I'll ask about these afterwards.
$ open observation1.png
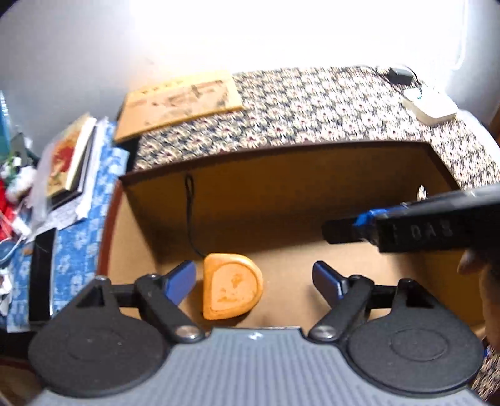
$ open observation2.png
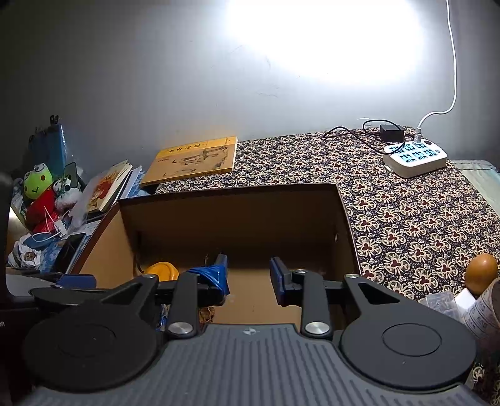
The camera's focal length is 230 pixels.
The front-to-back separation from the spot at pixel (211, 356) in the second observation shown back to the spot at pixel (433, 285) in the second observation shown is 18.5 centimeters.
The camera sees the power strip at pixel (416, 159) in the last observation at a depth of 40.4 centimeters.
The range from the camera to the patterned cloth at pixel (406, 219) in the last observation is 33.3 centimeters.
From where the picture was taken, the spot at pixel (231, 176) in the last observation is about 52.4 centimeters away.
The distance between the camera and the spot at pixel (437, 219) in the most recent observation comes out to 31.4 centimeters.
